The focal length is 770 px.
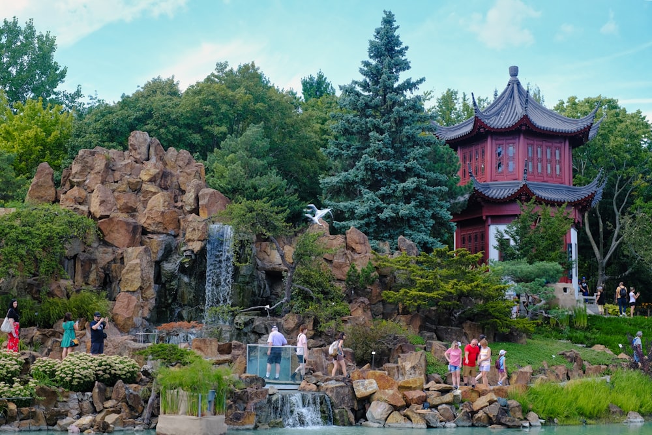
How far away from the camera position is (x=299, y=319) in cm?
2212

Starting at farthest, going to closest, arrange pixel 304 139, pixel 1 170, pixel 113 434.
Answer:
1. pixel 304 139
2. pixel 1 170
3. pixel 113 434

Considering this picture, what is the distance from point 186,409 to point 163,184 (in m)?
12.1

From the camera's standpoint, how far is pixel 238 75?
1344 inches

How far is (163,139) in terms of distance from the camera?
102ft

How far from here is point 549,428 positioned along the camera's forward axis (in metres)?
17.7

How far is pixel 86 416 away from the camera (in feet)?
52.2

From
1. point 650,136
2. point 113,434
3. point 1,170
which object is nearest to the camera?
point 113,434

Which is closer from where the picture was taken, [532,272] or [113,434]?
[113,434]

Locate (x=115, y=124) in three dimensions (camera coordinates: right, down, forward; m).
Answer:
(-8.28, -3.63, 30.33)

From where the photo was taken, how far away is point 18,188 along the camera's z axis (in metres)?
28.1

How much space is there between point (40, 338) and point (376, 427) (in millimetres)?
9169

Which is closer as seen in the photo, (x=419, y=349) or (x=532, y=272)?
(x=419, y=349)

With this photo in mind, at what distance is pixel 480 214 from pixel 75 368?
2124cm

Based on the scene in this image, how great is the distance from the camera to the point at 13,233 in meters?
21.0

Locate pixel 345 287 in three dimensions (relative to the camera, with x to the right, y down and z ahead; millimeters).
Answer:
(629, 2205, 24422)

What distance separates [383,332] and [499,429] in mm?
4712

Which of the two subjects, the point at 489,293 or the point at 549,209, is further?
the point at 549,209

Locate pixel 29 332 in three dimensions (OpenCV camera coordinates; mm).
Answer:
(-7718, 3006, 20125)

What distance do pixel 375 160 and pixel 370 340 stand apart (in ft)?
30.8

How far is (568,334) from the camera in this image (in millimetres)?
26359

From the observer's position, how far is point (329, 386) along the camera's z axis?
58.2 ft

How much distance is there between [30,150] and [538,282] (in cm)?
2083
